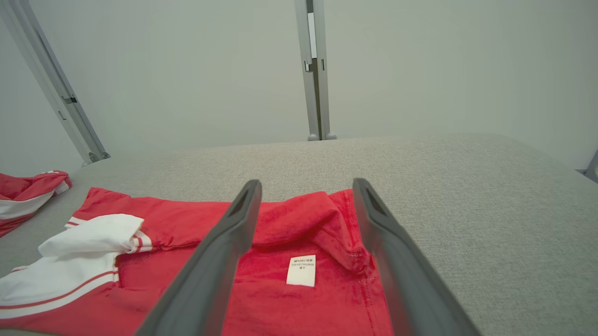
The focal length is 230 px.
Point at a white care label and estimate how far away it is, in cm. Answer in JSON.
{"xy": [302, 265], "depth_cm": 22.4}
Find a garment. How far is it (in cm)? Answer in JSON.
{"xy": [306, 224], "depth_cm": 23.4}
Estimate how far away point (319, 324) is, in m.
0.181
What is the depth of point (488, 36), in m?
0.659
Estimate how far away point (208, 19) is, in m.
0.755
